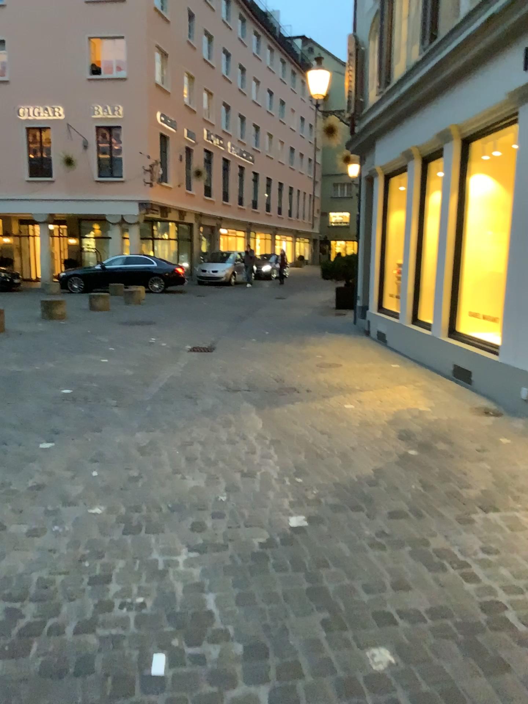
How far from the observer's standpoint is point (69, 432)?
4.32 meters

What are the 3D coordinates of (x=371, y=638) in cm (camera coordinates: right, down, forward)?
(38, 102, 201)

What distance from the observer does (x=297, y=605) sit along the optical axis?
221 centimetres

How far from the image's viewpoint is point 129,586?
233 cm

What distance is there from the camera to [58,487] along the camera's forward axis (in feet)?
10.9

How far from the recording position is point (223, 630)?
6.76ft

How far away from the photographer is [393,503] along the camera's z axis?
10.2ft

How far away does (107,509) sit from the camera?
305 cm

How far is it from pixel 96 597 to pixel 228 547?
623 mm

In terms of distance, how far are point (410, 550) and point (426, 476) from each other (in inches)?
37.0

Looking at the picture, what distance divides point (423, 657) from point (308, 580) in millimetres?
579

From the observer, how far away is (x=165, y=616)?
2137mm

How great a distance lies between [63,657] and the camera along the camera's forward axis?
1906mm

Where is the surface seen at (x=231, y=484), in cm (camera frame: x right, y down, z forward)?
(-18, 81, 337)

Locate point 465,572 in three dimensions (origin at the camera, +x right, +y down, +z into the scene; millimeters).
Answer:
(843, 951, 2428)
